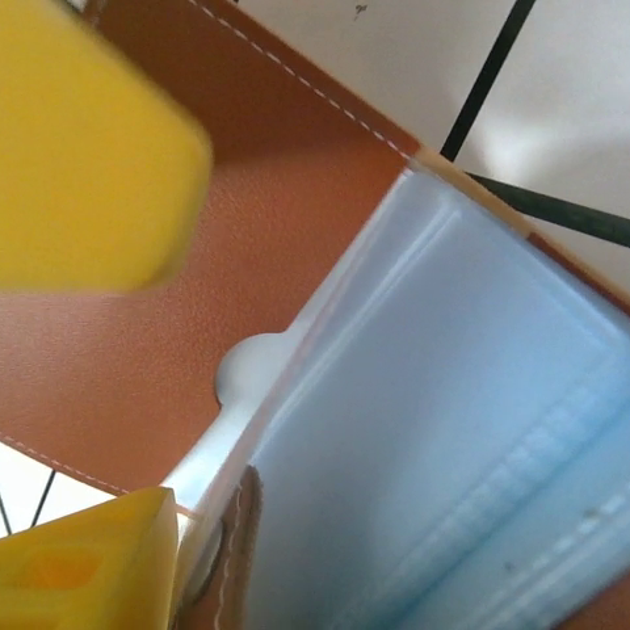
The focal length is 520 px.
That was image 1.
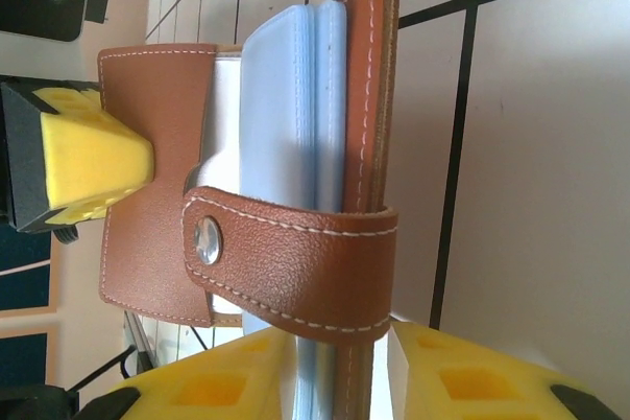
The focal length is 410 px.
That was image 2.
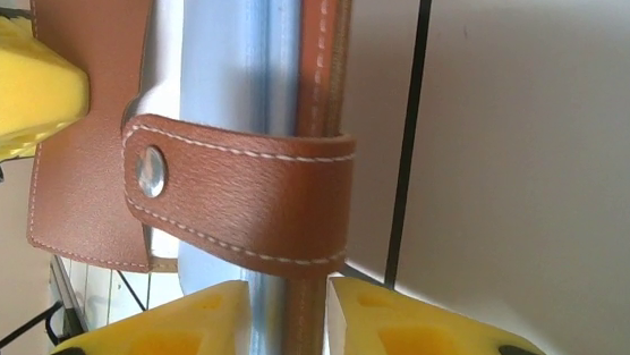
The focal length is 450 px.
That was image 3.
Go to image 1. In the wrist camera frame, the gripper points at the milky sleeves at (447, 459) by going up.
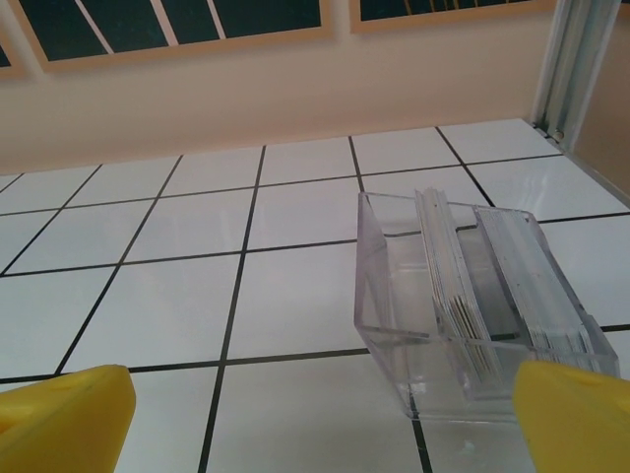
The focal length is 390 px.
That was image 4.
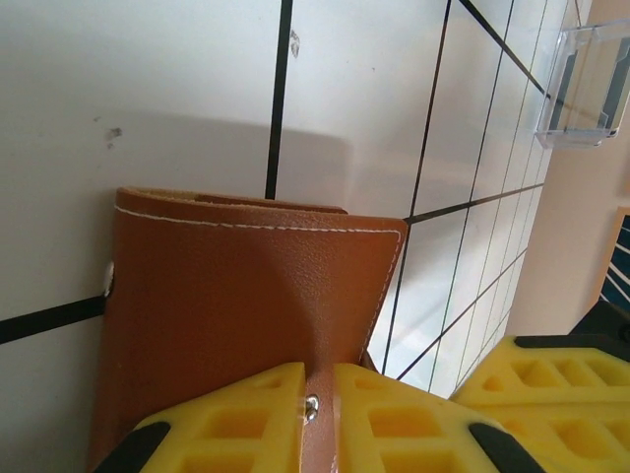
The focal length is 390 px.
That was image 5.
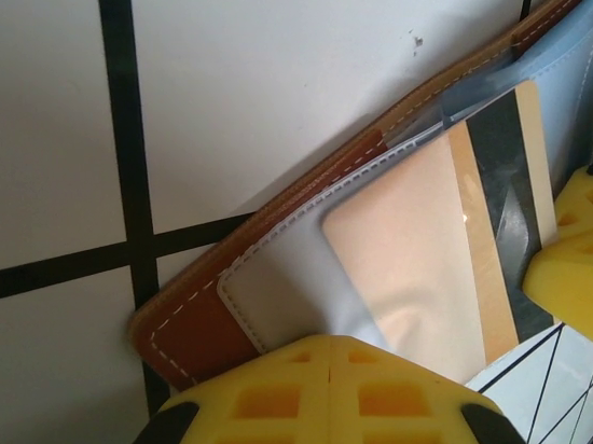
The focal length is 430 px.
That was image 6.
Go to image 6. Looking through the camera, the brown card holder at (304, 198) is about 8 cm away.
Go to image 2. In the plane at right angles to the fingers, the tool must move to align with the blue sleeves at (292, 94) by 1 cm left and 5 cm up.
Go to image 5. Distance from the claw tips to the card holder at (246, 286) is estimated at 3 cm.
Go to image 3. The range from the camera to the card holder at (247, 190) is 7 cm.
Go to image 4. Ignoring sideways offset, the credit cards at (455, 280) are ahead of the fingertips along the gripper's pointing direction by 7 cm.
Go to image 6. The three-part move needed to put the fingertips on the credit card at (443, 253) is 3 cm right, 2 cm up and 1 cm forward.
